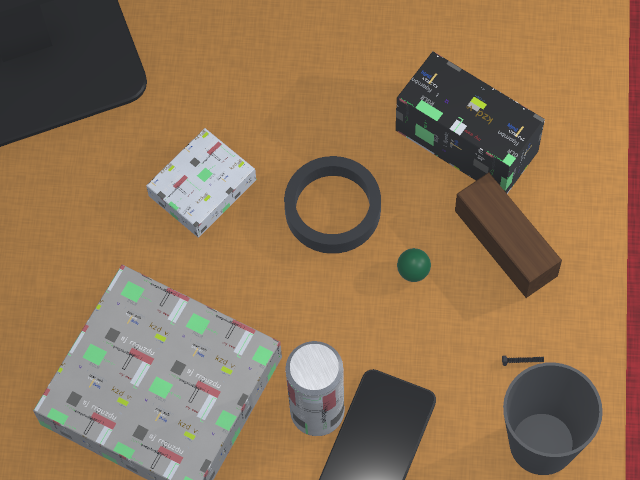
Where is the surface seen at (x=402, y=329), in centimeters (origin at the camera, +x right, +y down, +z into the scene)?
(8.2, 8.9, 187.0)

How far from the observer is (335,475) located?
1.804 meters

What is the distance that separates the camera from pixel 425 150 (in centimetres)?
194.7

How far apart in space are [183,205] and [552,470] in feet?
1.495

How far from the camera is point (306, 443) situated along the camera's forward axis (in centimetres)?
182.6

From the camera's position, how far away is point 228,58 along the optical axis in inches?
78.51

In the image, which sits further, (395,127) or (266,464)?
(395,127)

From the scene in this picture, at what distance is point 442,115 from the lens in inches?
73.90

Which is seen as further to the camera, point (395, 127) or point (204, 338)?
point (395, 127)

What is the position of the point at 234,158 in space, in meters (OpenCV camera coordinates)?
(-0.088, -0.084, 1.917)

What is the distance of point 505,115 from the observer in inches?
73.85

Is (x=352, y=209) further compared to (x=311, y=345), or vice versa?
(x=352, y=209)

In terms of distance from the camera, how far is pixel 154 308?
1834 millimetres

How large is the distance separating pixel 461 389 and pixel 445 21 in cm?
41.5

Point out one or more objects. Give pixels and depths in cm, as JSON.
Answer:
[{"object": "can", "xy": [315, 388], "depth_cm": 170.7}, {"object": "block", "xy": [507, 235], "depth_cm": 185.8}]

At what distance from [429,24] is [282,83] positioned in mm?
172

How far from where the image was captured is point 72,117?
1.959m

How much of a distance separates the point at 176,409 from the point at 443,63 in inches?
17.50
